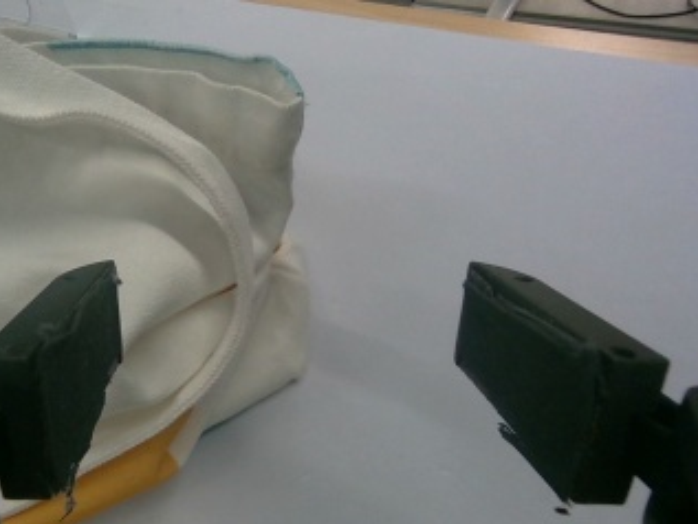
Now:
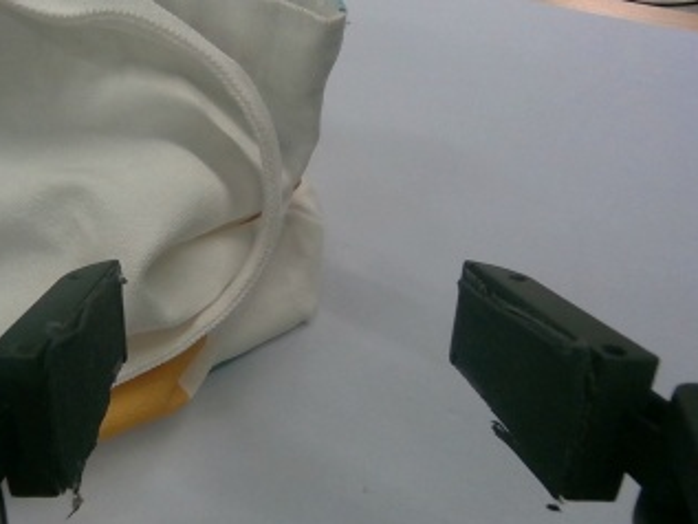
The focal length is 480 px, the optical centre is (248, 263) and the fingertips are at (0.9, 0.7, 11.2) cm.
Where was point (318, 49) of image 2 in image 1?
[279, 130]
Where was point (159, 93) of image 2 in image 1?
[136, 175]
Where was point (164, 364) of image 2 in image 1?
[149, 439]
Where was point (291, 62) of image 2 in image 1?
[256, 141]
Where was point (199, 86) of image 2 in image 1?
[174, 165]
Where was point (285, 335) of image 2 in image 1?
[275, 394]
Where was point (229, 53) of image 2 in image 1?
[197, 135]
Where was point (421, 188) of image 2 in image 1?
[405, 235]
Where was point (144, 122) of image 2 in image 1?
[122, 203]
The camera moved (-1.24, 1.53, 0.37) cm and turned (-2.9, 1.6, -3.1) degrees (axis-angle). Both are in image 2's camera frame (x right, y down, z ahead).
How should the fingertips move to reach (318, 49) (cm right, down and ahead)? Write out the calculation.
Same point in image 1: (279, 130)
Lens distortion: small
Without the rotation = (279, 130) rotated by (2.9, -1.6, 3.1) degrees = (274, 105)
Disparity in y = 105 − 49 = 56 px
Pixels from centre = 105 − 263 = -158 px
Depth = (focal length × move down − pixels from centre × move ahead) ÷ disparity = (480 × 1.53 − (-158) × 0.37) ÷ 56 = (734.4 − (-58.46)) ÷ 56 = 792.86 ÷ 56 = 14.2 cm
Right of the camera = (x − centre x) × depth ÷ focal length = (318 − 248) × 14.2 ÷ 480 = 2.1 cm
Down from the camera = (y − centre y) × depth ÷ focal length = (49 − 263) × 14.2 ÷ 480 = -6.3 cm
Offset = (right, down, depth) − fingertips = (2.1, -6.3, 14.2) − (0.9, 0.7, 11.2) = (1.2, -7.0, 3.0) cm
Would closing now pinch that exact spot? no
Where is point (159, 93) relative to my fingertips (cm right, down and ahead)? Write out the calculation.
Same point in image 1: (136, 175)
Lens distortion: small
Without the rotation = (136, 175) rotated by (2.9, -1.6, 3.1) degrees = (126, 143)
Disparity in y = 143 − 93 = 50 px
Pixels from centre = 143 − 263 = -120 px
Depth = (focal length × move down − pixels from centre × move ahead) ÷ disparity = (480 × 1.53 − (-120) × 0.37) ÷ 50 = (734.4 − (-44.4)) ÷ 50 = 778.8 ÷ 50 = 15.6 cm
Right of the camera = (x − centre x) × depth ÷ focal length = (159 − 248) × 15.6 ÷ 480 = -2.9 cm
Down from the camera = (y − centre y) × depth ÷ focal length = (93 − 263) × 15.6 ÷ 480 = -5.5 cm
Offset = (right, down, depth) − fingertips = (-2.9, -5.5, 15.6) − (0.9, 0.7, 11.2) = (-3.8, -6.2, 4.4) cm
Would closing now pinch that exact spot? no
